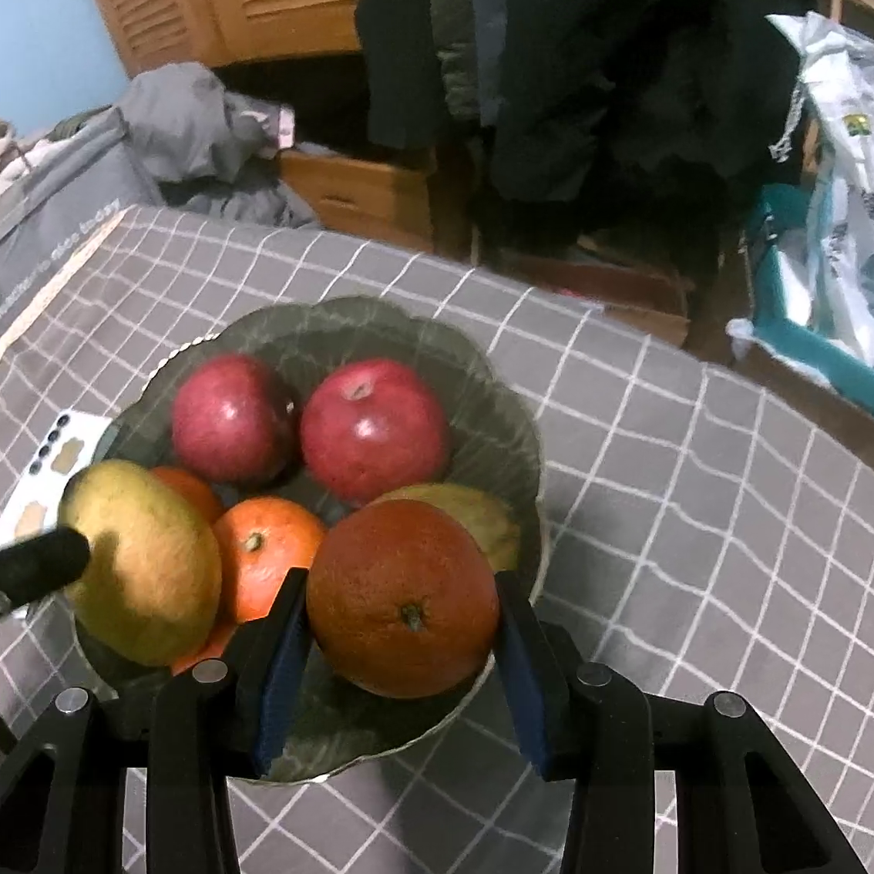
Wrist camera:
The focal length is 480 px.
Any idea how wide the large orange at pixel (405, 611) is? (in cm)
3.9 centimetres
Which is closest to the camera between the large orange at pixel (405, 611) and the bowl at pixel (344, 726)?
the large orange
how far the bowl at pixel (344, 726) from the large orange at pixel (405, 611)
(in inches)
4.4 inches
